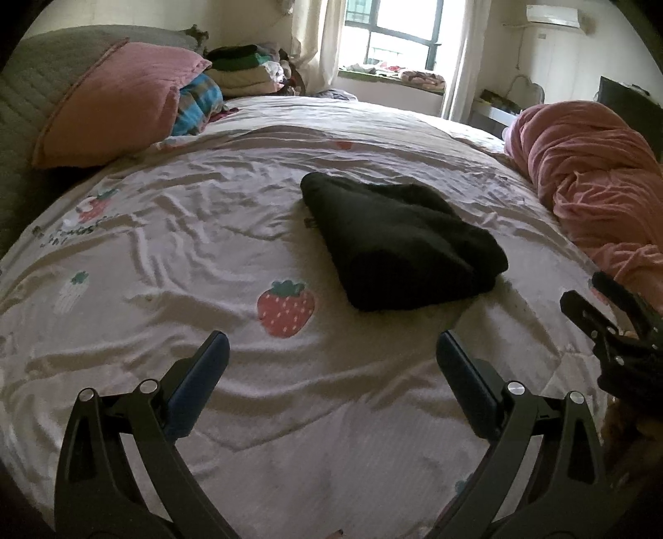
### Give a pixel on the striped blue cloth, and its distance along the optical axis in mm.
(197,103), 598 millimetres

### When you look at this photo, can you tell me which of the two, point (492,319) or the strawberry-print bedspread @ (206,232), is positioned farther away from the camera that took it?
The strawberry-print bedspread @ (206,232).

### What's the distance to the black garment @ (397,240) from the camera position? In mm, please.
Around 241 millimetres.

